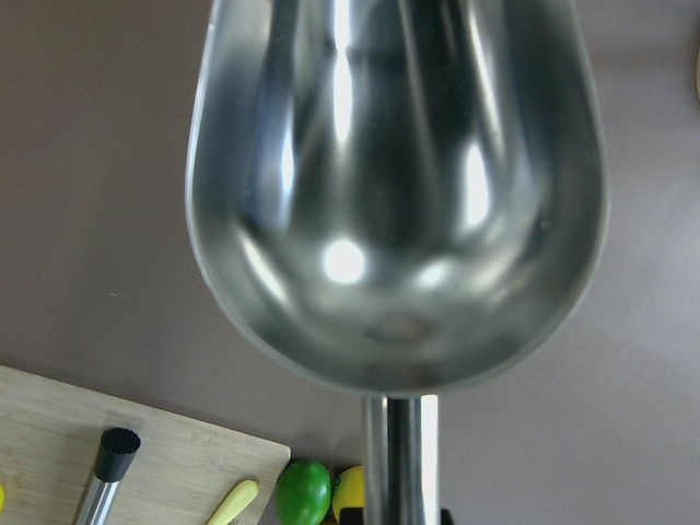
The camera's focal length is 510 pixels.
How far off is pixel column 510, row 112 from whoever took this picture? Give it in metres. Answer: Maybe 0.121 m.
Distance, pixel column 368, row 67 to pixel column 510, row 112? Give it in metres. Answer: About 0.036 m, straight-line.
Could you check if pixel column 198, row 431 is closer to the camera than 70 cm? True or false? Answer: true
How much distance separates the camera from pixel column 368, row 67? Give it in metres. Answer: Estimated at 0.119 m.
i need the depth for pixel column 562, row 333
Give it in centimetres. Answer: 50.6 cm, roughly.
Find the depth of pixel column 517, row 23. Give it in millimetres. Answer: That's 124 mm.
